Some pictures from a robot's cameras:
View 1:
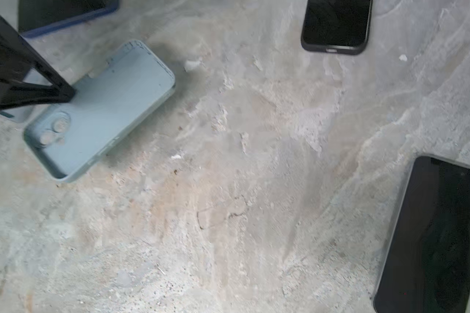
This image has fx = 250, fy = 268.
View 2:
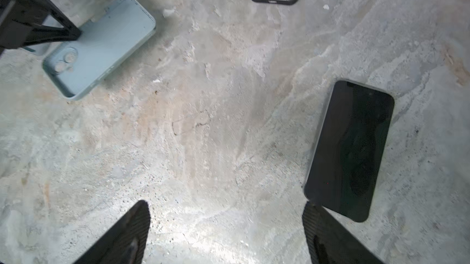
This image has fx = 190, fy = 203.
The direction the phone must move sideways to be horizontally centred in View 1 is left.
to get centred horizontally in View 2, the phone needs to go left.
